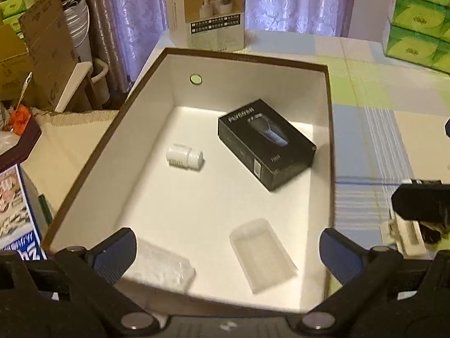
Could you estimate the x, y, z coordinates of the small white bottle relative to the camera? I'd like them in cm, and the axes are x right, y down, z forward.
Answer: (-5.8, -0.2, 40.5)
